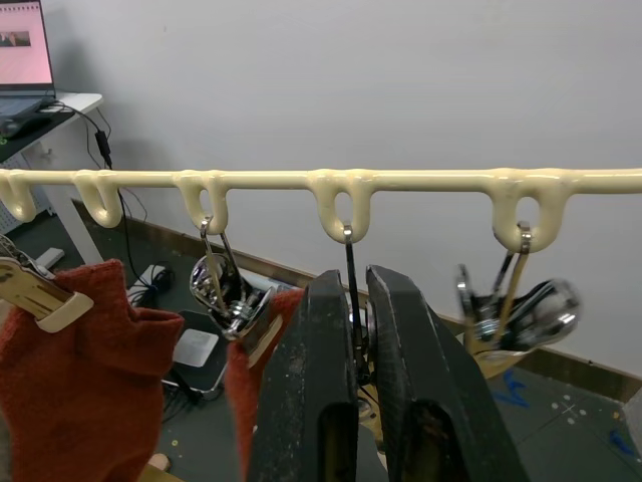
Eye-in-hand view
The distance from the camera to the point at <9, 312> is 0.17 metres.
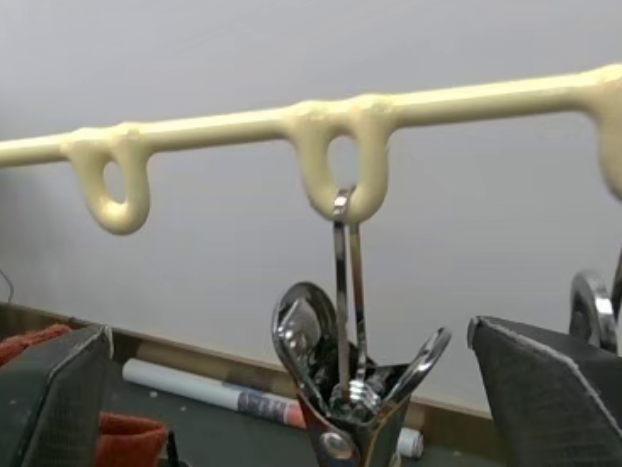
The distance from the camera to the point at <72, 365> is 0.08 metres.
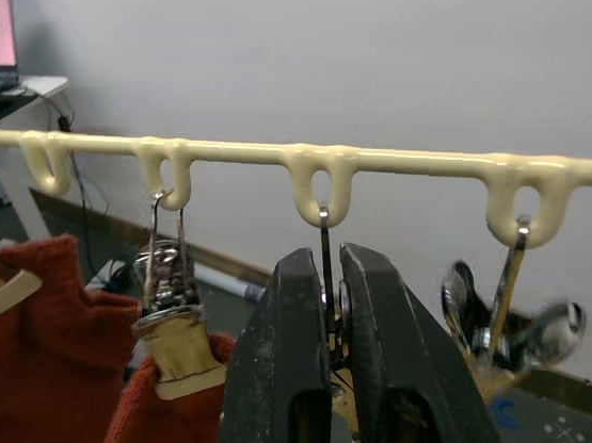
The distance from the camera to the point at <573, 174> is 0.10 metres.
